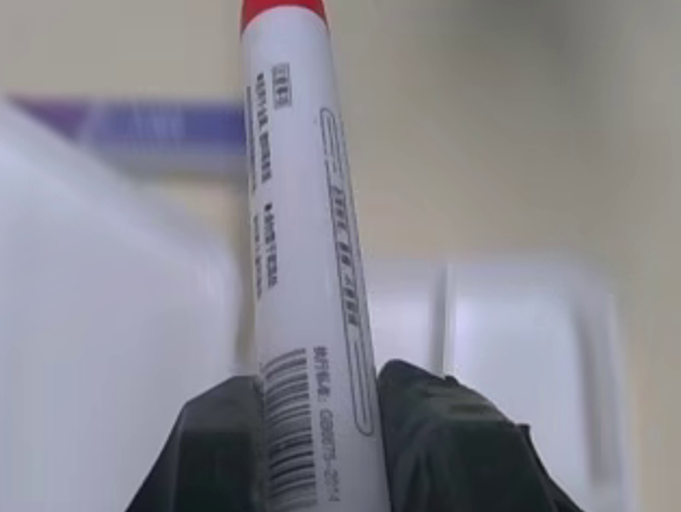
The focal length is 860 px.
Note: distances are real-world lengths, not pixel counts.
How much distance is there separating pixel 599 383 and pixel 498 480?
168mm

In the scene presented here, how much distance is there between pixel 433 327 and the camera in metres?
0.236

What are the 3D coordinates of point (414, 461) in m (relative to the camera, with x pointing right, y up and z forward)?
(0.007, -0.020, 0.081)

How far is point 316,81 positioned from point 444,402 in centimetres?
6.9

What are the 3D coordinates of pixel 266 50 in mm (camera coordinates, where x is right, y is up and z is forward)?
(-12, 32, 139)

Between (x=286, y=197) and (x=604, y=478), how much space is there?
0.133 metres

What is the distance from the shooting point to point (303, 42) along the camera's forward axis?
0.457 feet

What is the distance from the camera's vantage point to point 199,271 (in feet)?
0.731

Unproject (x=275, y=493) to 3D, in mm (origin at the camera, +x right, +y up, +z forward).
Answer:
(-7, -25, 88)

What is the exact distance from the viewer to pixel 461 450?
0.073 metres

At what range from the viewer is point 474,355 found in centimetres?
23.2

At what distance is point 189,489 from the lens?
0.067 metres

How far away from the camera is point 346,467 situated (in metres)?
0.088

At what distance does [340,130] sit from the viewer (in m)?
0.134

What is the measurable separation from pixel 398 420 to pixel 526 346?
0.503 feet

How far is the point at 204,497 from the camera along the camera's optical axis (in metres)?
0.067

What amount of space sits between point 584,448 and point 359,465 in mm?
144
